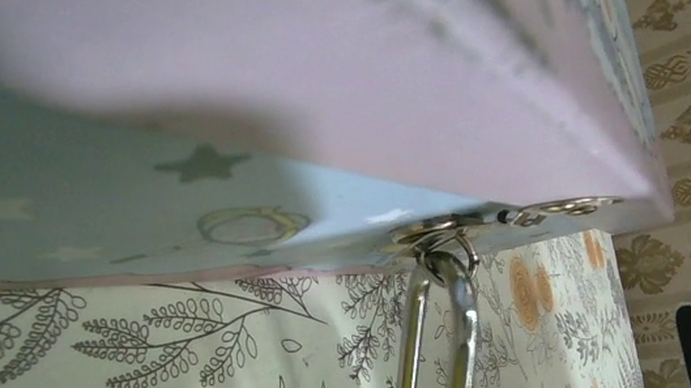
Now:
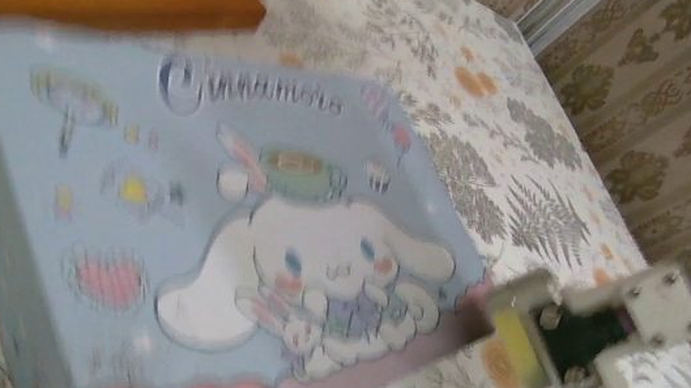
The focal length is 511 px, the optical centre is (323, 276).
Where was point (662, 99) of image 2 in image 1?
[667, 75]
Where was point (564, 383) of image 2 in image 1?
moved
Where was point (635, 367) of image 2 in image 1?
[603, 335]
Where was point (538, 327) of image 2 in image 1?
moved
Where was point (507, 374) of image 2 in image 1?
[526, 305]
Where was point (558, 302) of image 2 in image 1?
moved
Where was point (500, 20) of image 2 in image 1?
out of view
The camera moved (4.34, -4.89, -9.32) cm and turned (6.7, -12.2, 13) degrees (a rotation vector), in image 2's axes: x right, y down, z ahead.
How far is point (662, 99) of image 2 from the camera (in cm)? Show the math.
Same point in image 1: (667, 75)
Lens distortion: small
Corrected for the turn = (667, 75) rotated by (-6.7, 12.2, -13) degrees = (769, 20)
Shift in x = 769 − 662 = 107 px
Pixels from centre = 769 − 323 = 446 px
Depth = (focal length × move right − pixels from centre × move ahead) / shift = (511 × 4.34 − 446 × (-9.32)) / 107 = (2217.74 − (-4156.72)) / 107 = 6374.46 / 107 = 59.6 cm
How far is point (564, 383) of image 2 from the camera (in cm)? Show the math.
Same point in image 1: it moved, so can't triangulate
Depth ≈ 15.0 cm
